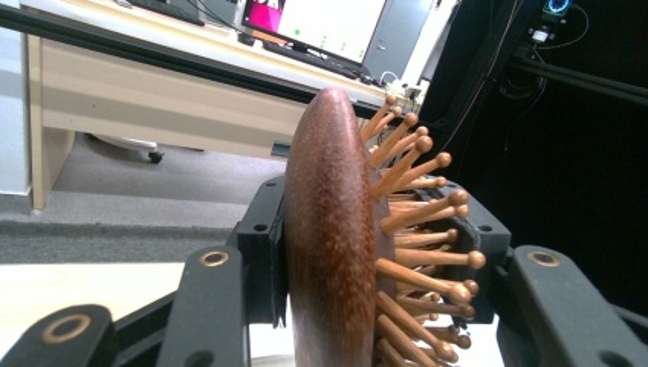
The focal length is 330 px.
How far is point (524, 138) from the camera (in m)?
1.24
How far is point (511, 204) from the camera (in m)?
1.27
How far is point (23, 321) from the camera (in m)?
0.26
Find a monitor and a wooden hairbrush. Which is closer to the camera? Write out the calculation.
Monitor: at (327, 26), depth ≈ 155.0 cm
Wooden hairbrush: at (366, 259), depth ≈ 6.7 cm
Depths: 6.7 < 155.0
Answer: wooden hairbrush
